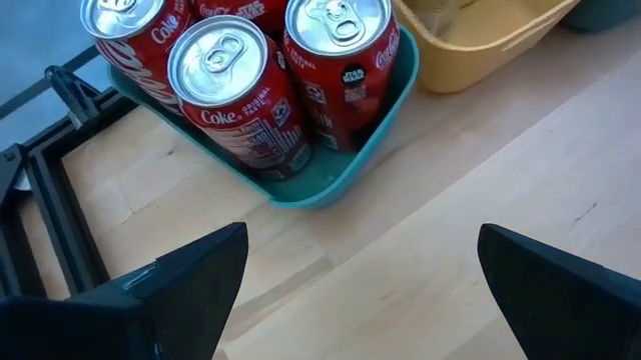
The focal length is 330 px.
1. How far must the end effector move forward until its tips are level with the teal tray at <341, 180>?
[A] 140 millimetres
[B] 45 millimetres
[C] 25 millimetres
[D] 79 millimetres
D
